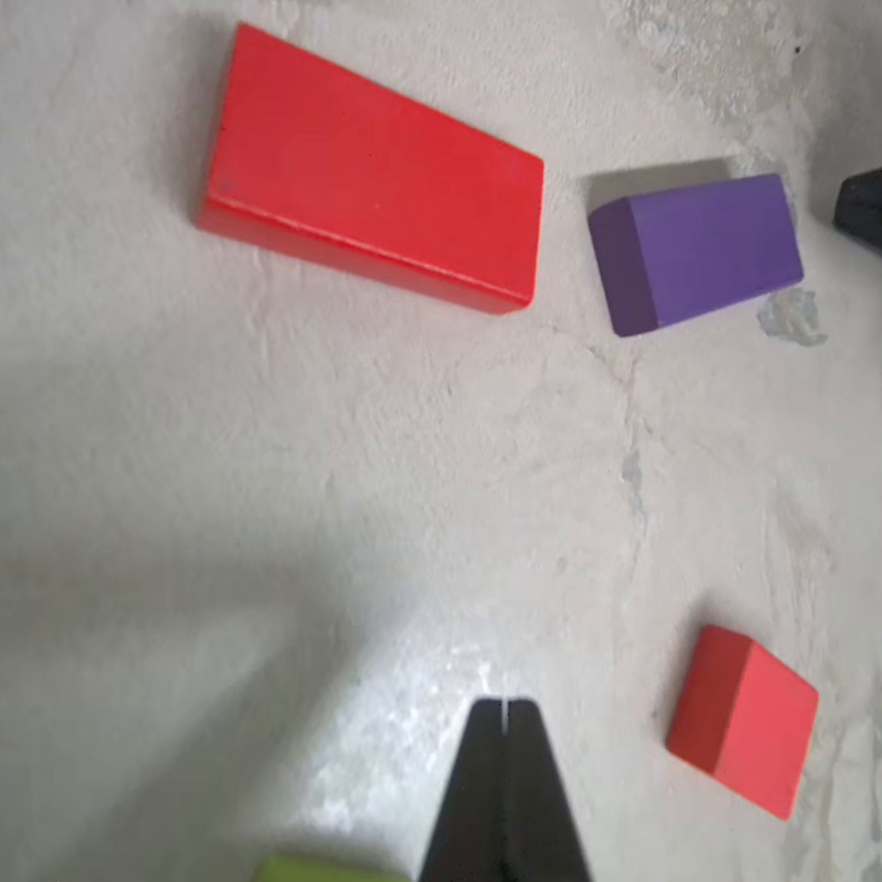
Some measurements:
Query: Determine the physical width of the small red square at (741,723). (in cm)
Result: Somewhere near 3.5cm.
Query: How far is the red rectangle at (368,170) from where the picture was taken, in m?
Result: Somewhere near 0.105m.
